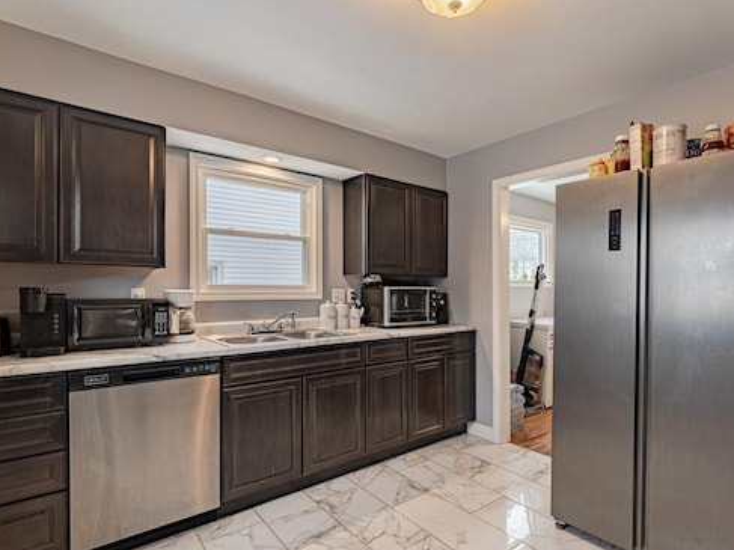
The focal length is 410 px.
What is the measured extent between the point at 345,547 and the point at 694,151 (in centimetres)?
261

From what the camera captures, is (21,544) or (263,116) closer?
(21,544)

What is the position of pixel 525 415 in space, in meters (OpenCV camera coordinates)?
(1.61, 1.43, 4.12)

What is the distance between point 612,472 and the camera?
1974 millimetres

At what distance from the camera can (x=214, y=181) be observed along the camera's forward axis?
2.93 m

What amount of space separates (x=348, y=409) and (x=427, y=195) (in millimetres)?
2025

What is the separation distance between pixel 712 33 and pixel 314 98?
2.16 meters

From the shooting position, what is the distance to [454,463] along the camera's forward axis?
2.98 meters

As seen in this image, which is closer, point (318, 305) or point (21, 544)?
point (21, 544)

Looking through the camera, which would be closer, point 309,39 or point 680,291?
point 680,291

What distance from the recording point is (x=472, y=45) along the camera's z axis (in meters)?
2.18

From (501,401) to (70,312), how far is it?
3.07 meters

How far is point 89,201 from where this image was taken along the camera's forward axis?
217cm

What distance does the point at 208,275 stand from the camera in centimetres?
288

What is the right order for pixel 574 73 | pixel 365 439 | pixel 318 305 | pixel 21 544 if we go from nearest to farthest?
1. pixel 21 544
2. pixel 574 73
3. pixel 365 439
4. pixel 318 305

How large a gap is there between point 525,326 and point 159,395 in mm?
3946

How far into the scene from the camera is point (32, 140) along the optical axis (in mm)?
2024

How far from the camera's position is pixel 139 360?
6.52 ft

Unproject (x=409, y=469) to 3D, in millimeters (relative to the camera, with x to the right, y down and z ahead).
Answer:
(303, 1392, 2883)

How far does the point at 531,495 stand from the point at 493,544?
64 centimetres

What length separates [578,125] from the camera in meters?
2.97

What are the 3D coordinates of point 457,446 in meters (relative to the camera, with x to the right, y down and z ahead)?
(0.74, 1.41, 3.31)

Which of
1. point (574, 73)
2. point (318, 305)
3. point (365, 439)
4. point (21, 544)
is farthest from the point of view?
point (318, 305)
